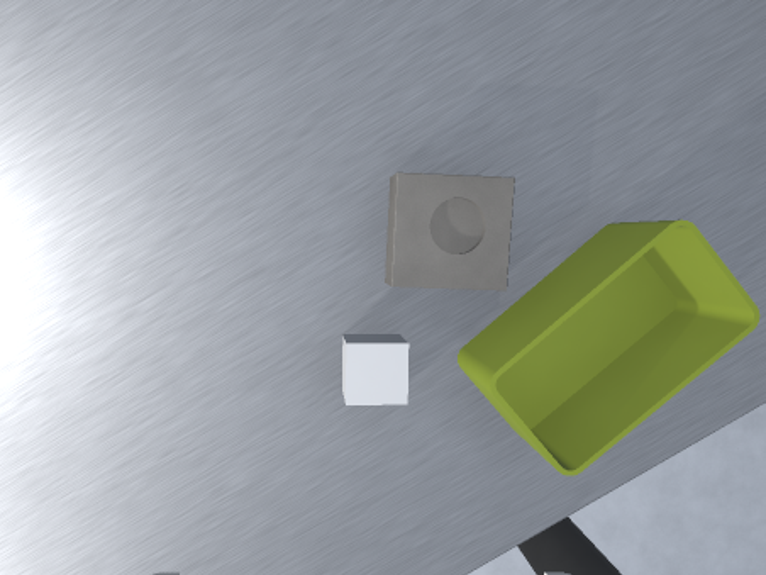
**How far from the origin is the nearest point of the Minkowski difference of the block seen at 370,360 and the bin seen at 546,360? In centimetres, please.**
3.6 cm.

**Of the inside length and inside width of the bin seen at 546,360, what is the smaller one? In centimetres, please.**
6.6 cm.

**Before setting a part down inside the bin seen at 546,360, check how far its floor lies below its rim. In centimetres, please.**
7.2 cm.

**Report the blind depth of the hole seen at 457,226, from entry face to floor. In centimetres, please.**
0.6 cm.

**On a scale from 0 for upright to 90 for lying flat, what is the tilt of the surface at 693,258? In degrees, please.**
0°.

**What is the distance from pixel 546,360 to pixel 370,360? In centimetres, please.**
11.9 cm.

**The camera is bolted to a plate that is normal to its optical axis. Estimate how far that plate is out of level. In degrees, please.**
8°.

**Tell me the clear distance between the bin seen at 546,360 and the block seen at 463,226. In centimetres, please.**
1.8 cm.

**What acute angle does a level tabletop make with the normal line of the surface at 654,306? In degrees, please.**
90°.

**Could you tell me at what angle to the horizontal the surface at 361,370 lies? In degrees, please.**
0°.

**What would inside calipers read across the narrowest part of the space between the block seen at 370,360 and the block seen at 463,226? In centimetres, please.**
3.2 cm.

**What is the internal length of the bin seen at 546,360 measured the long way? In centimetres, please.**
12.7 cm.

